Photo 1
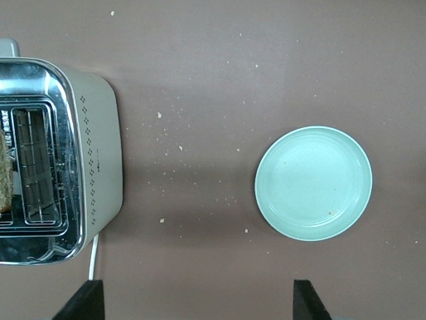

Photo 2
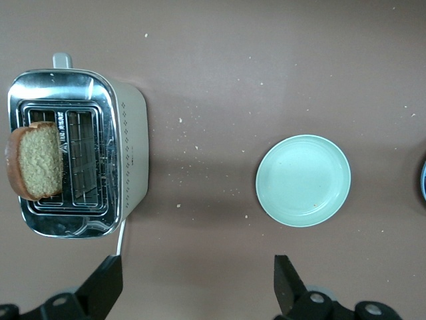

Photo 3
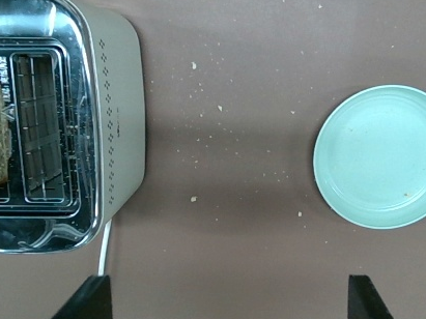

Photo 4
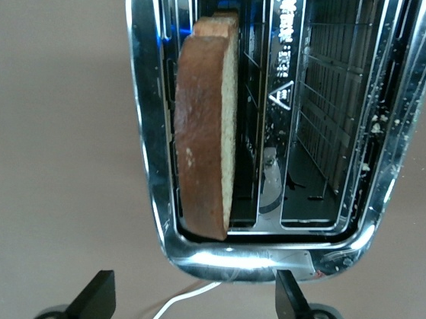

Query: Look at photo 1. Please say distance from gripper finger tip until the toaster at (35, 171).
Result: About 31.8 centimeters
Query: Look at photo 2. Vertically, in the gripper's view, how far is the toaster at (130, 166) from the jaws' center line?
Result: Up by 3.3 centimeters
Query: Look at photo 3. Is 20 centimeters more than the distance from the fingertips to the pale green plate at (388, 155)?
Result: No
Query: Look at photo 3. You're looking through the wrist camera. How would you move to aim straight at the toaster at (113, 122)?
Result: Left by 13.5 centimeters, up by 5.0 centimeters
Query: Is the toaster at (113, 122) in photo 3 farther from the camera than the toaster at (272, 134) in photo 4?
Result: Yes
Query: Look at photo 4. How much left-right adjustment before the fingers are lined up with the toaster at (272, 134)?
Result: Right by 4.2 centimeters
